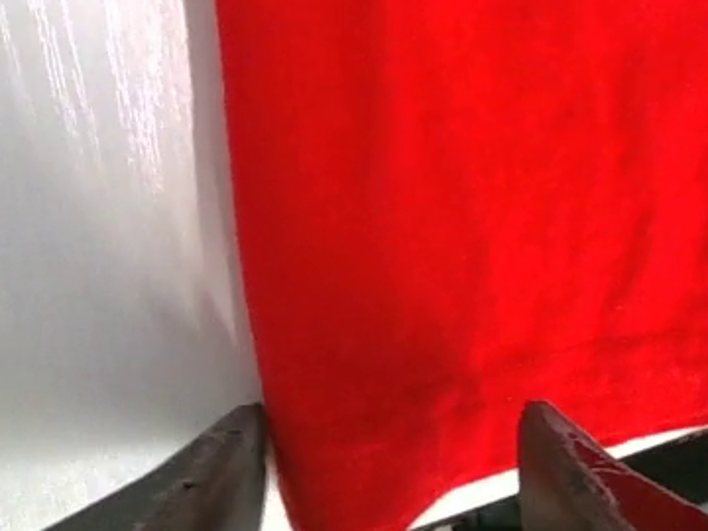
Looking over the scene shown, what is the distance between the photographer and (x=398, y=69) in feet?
0.44

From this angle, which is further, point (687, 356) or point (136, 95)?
point (687, 356)

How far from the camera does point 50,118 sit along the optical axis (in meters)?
0.12

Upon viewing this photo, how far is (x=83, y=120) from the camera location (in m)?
0.12

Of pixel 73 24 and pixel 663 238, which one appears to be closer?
pixel 73 24

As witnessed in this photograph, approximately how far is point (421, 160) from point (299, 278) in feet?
0.09

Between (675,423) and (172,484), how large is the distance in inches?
4.95

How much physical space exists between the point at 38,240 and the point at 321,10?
54 mm

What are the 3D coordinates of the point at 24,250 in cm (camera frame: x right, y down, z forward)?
(-4.8, -0.2, 12.7)

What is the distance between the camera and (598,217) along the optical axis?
0.16 metres

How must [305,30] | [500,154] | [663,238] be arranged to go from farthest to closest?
[663,238], [500,154], [305,30]

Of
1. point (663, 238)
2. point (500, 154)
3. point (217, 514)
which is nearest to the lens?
point (217, 514)

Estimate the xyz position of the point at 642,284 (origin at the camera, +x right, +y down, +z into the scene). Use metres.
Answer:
(0.060, 0.004, 0.174)

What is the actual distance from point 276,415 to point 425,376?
0.03 m

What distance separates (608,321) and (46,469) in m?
0.11

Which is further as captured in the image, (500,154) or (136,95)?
(500,154)

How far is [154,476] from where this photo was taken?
0.11 metres

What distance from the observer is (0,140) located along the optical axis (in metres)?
0.12

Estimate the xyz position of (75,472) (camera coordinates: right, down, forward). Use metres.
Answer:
(-0.046, 0.035, 0.140)

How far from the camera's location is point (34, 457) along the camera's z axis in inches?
5.39

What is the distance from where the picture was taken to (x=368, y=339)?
0.480ft

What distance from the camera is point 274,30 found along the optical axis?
0.13 metres

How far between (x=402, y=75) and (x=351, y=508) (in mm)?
77
